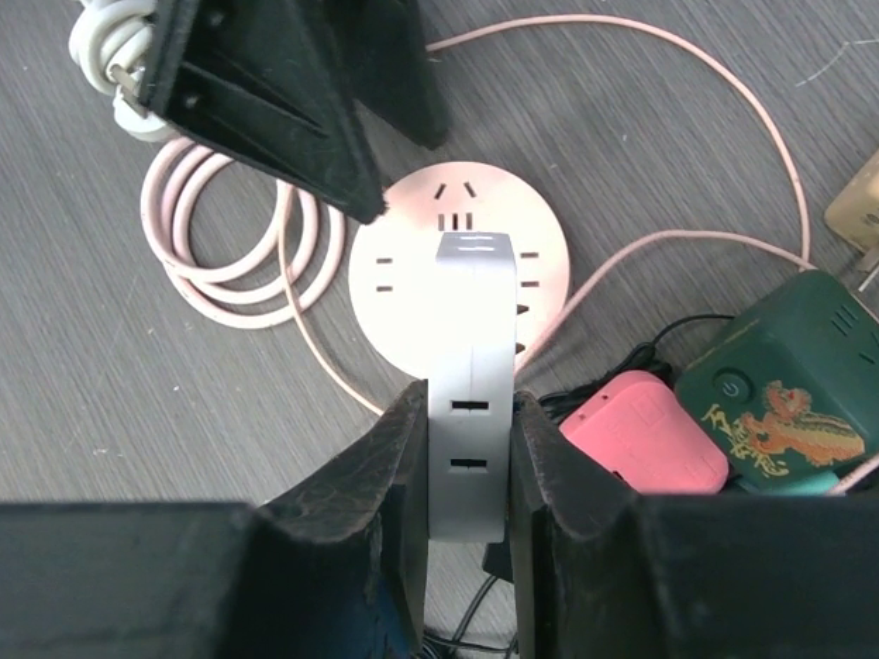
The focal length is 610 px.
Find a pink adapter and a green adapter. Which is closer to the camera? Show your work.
Pink adapter: pixel (633, 427), depth ≈ 25.2 cm
Green adapter: pixel (790, 390), depth ≈ 20.6 cm
Depths: 20.6 < 25.2
Answer: green adapter
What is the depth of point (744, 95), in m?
0.279
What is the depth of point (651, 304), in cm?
28.4
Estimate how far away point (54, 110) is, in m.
0.344
